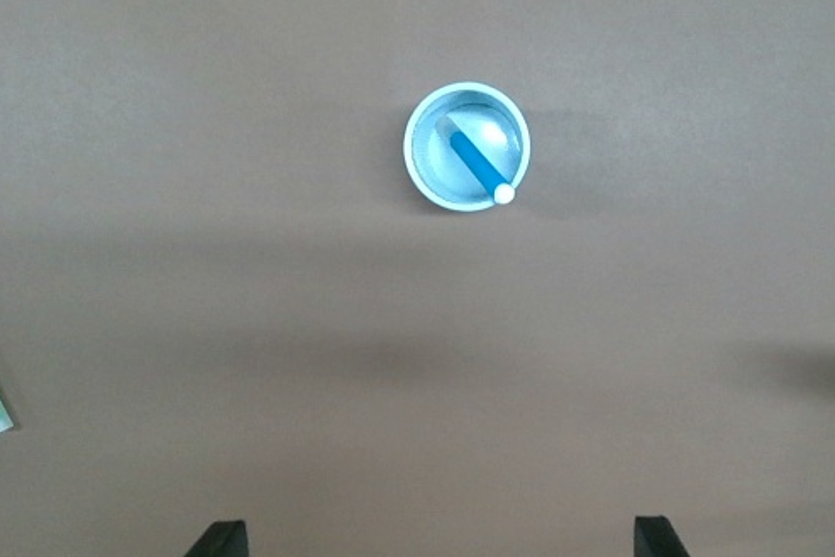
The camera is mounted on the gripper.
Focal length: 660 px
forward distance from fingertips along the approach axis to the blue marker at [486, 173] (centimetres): 32
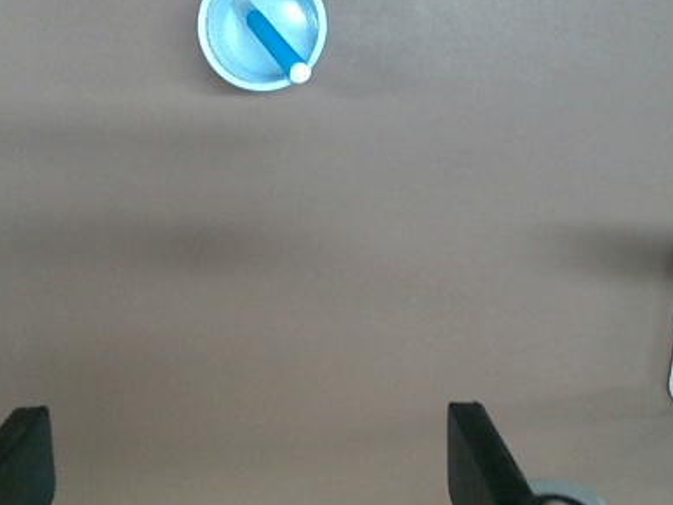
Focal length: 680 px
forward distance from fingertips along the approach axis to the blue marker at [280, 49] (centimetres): 32
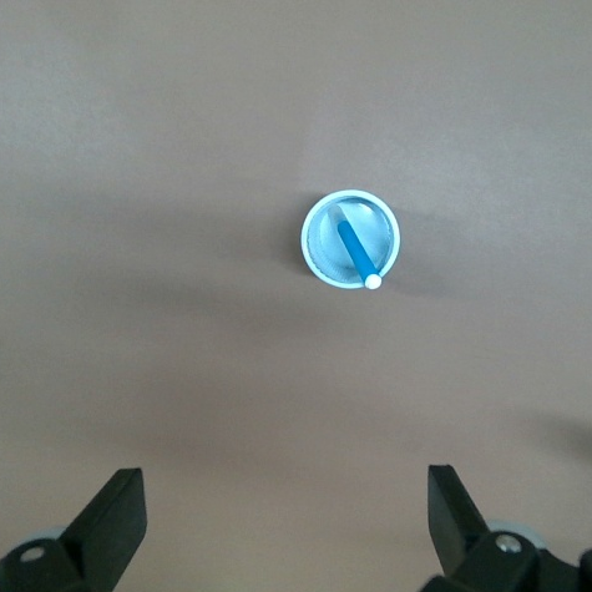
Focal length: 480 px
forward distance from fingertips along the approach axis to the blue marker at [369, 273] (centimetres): 27
